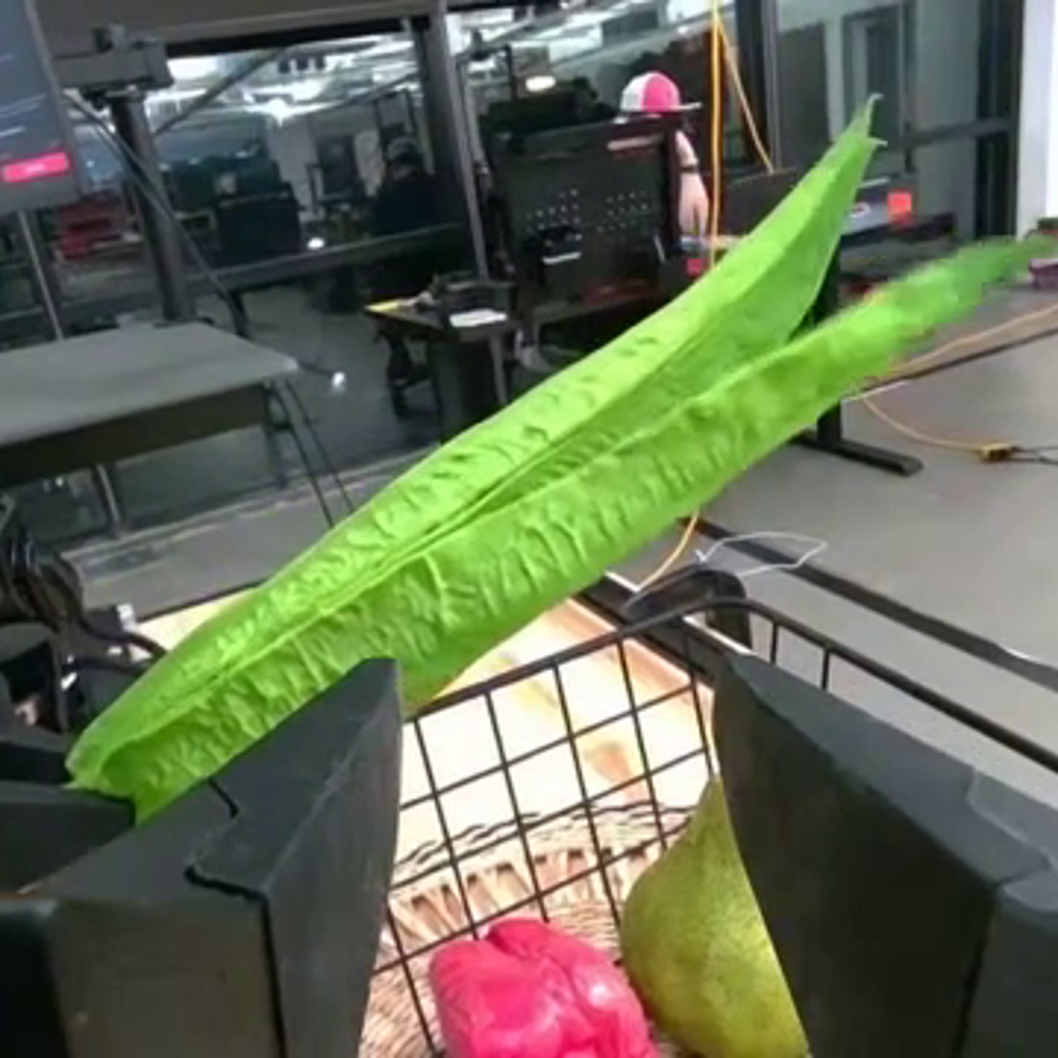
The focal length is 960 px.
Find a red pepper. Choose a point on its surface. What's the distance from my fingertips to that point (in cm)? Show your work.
Where the fingertips would meet: at (575, 688), depth ≈ 10.9 cm
Red pepper: at (533, 994), depth ≈ 30.1 cm
Ahead = object depth - fingertip depth = 30.1 - 10.9 = 19.2 cm
Right of the fingertips ≈ 0.5 cm
Down from the fingertips ≈ 13.0 cm
Total distance = sqrt(ahead^2 + right^2 + down^2) = sqrt(19.2^2 + 0.5^2 + 13.0^2) = 23.2 cm
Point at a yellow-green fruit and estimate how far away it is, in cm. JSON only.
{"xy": [695, 941], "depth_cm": 31.5}
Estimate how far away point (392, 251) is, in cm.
350.4
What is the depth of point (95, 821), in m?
0.211
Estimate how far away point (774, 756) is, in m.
0.088
